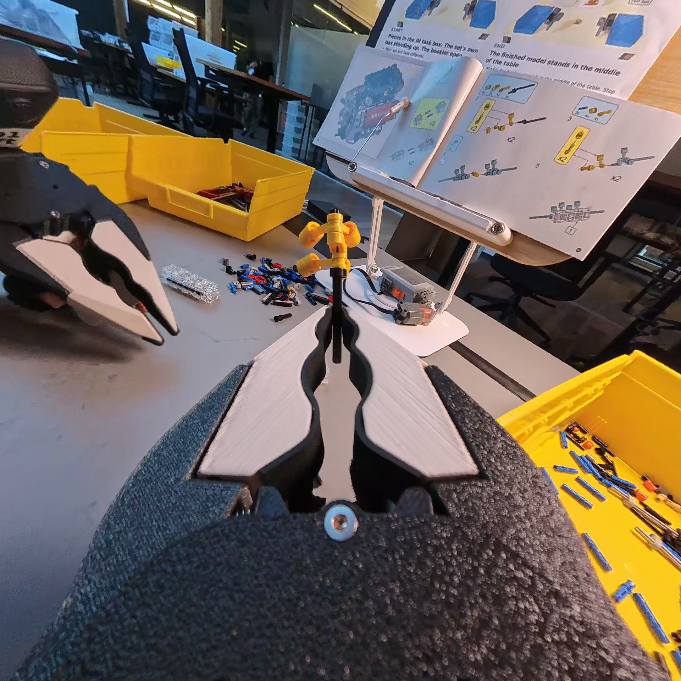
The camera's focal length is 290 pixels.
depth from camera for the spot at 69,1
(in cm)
394.0cm.
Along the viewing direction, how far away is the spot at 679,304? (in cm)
338.1cm.
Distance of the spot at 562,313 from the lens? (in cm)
272.9cm.
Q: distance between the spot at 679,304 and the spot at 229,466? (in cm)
524.7cm.
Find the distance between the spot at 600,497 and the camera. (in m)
0.251m.
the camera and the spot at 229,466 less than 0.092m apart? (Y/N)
Y.
